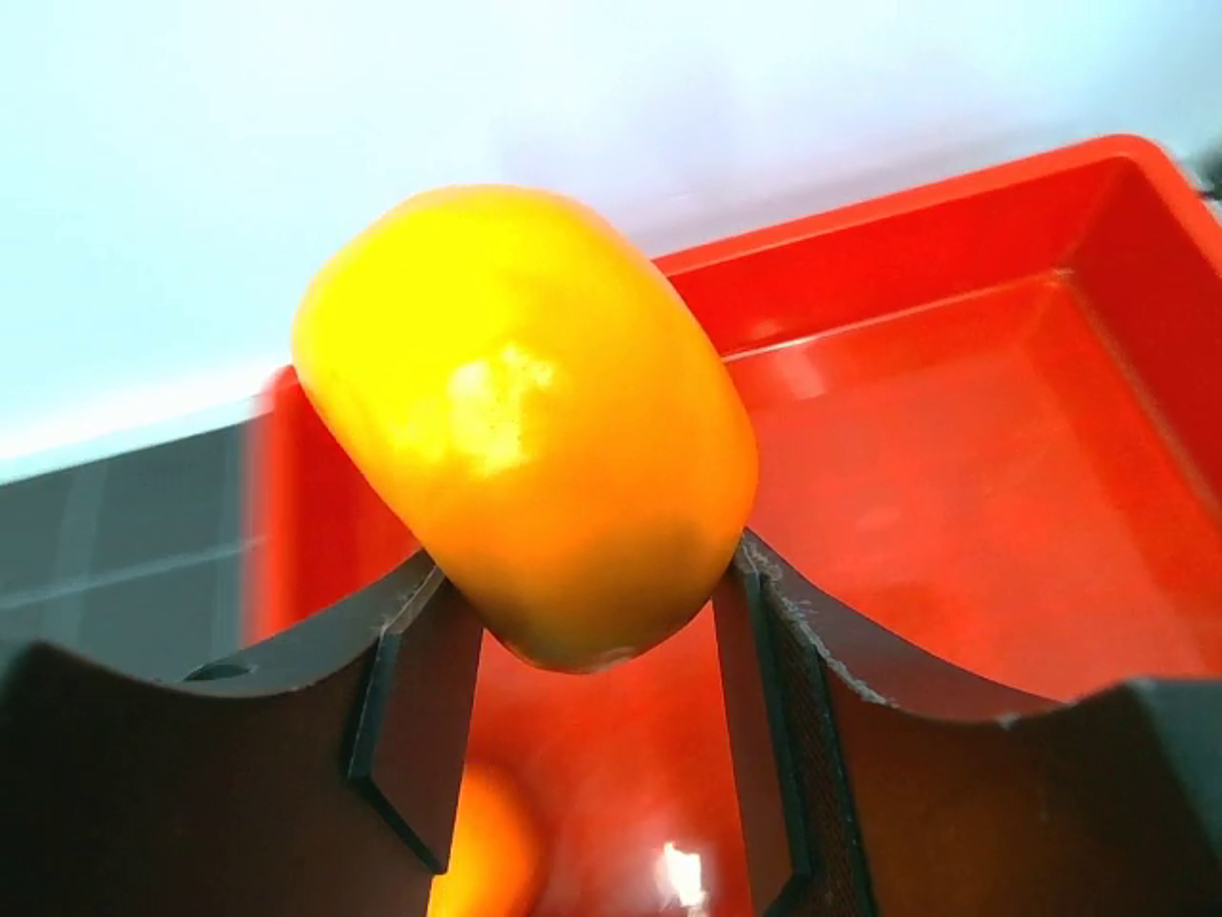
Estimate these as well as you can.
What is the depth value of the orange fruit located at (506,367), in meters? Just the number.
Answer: 0.093
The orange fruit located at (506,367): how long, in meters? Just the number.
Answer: 0.075
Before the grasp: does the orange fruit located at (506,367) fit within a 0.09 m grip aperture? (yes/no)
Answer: yes
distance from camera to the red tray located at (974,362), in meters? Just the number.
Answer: 0.381
